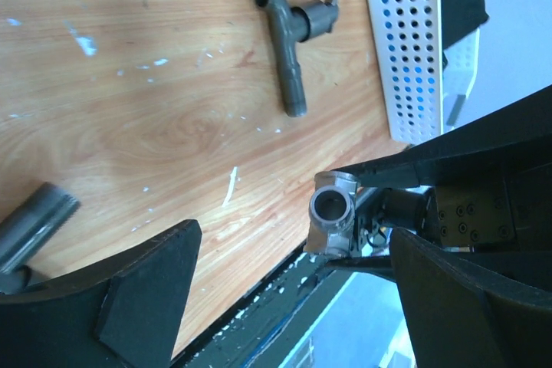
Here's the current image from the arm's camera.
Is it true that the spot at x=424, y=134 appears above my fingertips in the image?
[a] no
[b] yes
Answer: b
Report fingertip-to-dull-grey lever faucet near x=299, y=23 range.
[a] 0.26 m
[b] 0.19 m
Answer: b
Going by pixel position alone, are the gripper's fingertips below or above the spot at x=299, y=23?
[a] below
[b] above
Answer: a
